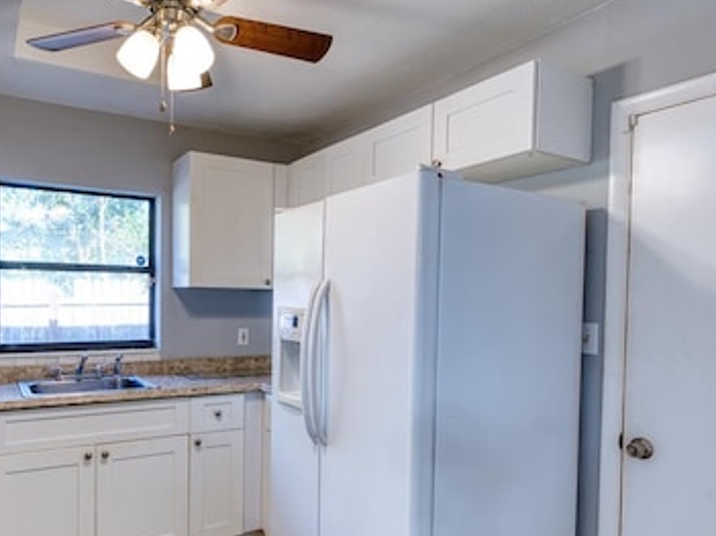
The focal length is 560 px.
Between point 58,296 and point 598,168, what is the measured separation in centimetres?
273

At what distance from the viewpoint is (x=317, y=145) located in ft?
12.6

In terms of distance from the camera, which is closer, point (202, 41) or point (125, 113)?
point (202, 41)

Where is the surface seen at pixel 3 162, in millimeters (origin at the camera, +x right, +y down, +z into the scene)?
(-1889, -567, 2755)

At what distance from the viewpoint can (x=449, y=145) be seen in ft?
7.96

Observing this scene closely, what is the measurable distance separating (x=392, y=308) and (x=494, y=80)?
1.02m

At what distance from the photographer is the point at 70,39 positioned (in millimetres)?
1745

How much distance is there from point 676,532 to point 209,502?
6.51 feet

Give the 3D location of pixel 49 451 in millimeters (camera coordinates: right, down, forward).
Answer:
(-1384, 824, 2269)

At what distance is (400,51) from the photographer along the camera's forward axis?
261 cm

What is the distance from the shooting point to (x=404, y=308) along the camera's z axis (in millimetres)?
1755

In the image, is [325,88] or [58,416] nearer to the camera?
[58,416]

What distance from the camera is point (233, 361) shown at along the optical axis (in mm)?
3512

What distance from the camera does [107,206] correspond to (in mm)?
3179

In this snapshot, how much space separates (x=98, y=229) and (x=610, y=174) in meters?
2.59

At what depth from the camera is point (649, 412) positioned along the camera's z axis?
2068 mm

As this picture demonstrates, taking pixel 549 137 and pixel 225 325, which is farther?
pixel 225 325

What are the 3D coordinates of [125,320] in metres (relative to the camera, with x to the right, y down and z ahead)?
(-1.42, 0.32, 3.20)

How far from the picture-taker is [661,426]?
2.04 metres

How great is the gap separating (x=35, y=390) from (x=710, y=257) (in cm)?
289

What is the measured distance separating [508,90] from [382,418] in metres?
1.27

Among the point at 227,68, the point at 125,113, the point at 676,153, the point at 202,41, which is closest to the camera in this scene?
the point at 202,41

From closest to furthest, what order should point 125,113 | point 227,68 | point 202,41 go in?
point 202,41
point 227,68
point 125,113
